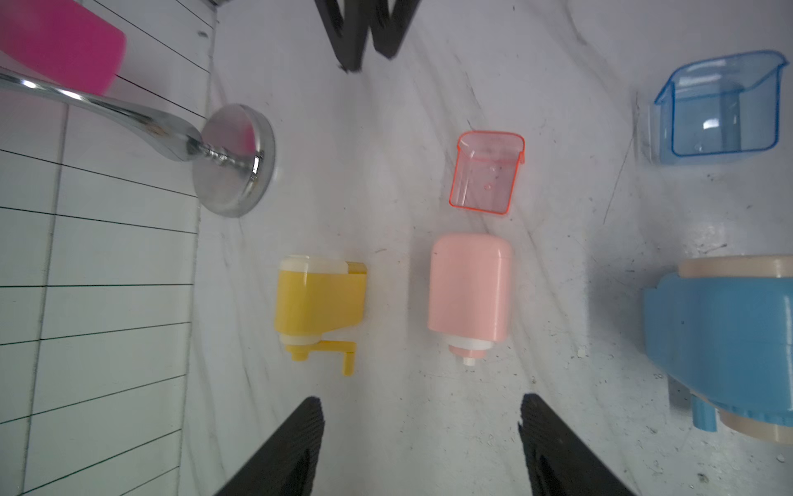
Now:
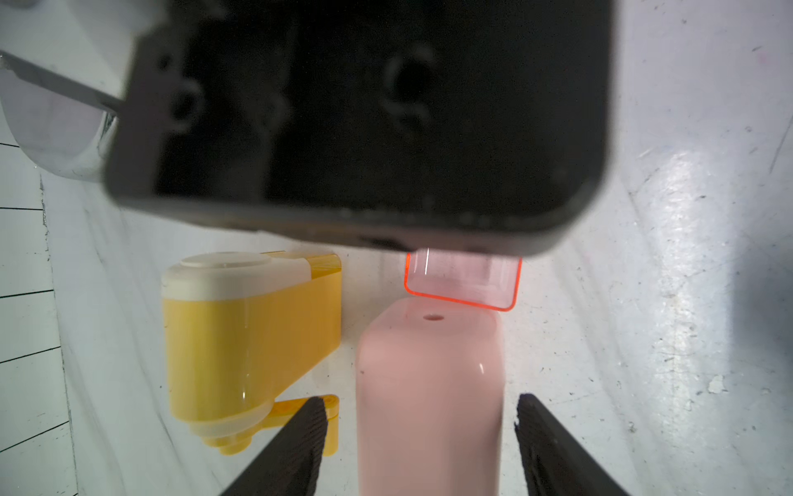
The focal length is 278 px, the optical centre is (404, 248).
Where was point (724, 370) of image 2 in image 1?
[586, 342]
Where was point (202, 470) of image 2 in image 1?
[266, 409]
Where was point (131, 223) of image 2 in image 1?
[247, 244]
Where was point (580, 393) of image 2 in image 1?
[501, 356]
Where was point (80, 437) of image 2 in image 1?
[192, 384]
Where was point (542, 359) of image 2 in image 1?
hidden
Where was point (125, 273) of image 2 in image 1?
[239, 274]
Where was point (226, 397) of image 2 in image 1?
[301, 323]
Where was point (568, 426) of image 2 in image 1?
[495, 379]
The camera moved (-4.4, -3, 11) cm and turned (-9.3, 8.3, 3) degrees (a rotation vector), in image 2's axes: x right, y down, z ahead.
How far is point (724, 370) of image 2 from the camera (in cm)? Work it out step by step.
Same point in image 1: (586, 342)
Lens distortion: small
Without the rotation = (586, 342) rotated by (9.3, -8.3, -3) degrees = (531, 281)
Disparity in x = 531 - 724 = -193 px
Pixels from centre = 531 - 404 = 127 px
Depth = (focal length * move right - pixels from centre * move ahead) / disparity = (278 * (-4.4) - 127 * 11) / (-193) = (-1223.2 - 1397) / (-193) = -2620.2 / (-193) = 13.6 cm
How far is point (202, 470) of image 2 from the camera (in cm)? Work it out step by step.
Same point in image 1: (266, 409)
Lens distortion: small, but non-square pixels can throw off triangulation
Depth by eye: about 22.2 cm
